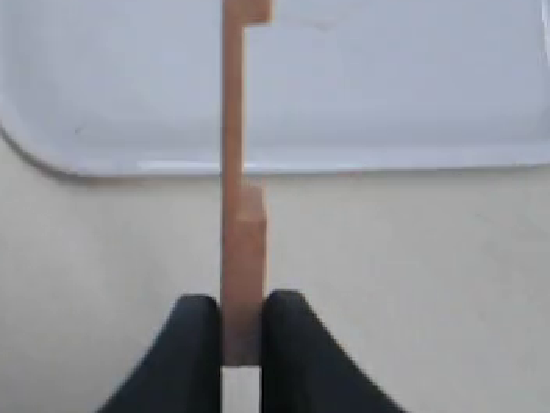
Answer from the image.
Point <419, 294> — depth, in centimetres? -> 23.9 centimetres
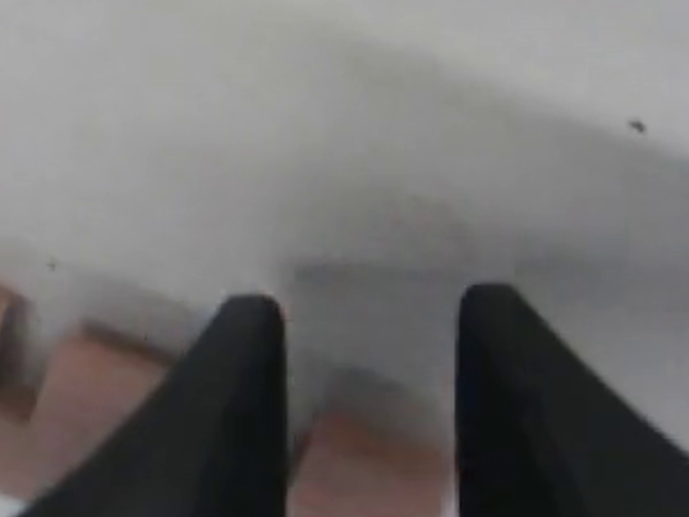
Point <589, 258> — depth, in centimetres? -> 12.9 centimetres
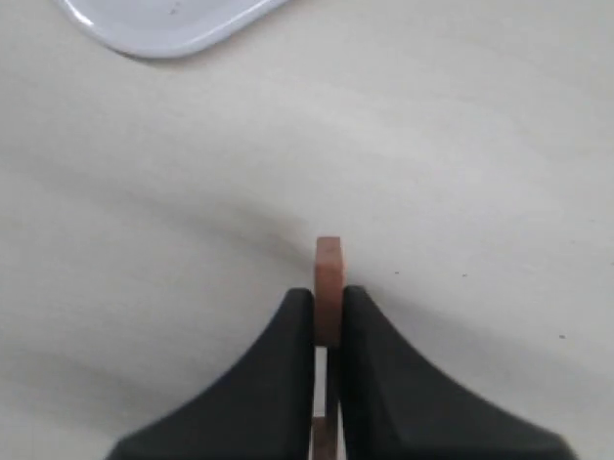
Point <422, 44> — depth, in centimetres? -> 15.0 centimetres
